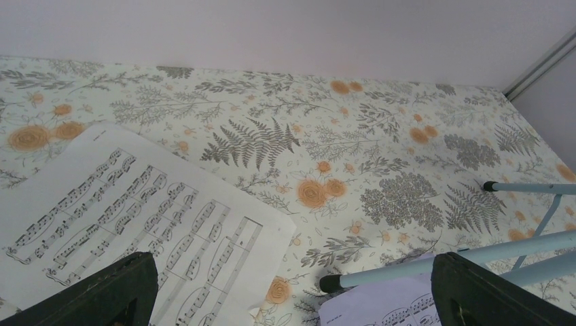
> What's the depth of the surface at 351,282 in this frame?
Around 323 millimetres.
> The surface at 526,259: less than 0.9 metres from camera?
yes
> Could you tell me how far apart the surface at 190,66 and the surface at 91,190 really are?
That's roughly 265 millimetres.
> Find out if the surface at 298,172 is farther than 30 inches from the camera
no
